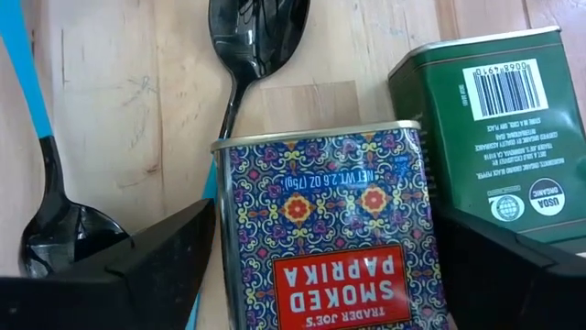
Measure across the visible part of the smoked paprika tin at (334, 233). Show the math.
True size: about 6.1 cm
Edge pixels: (221, 245), (433, 224)
Size in pixels = sqrt((433 - 221)^2 + (245 - 224)^2) = 213 px
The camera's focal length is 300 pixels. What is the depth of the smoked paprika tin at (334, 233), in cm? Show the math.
Depth = focal length * true size / size in pixels = 300 * 6.1 / 213 = 8.6 cm
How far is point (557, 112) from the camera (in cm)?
9.7
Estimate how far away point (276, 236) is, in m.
0.083
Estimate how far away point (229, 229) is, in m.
0.084
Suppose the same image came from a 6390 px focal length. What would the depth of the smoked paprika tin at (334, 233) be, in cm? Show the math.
Depth = focal length * true size / size in pixels = 6390 * 6.1 / 213 = 183.0 cm
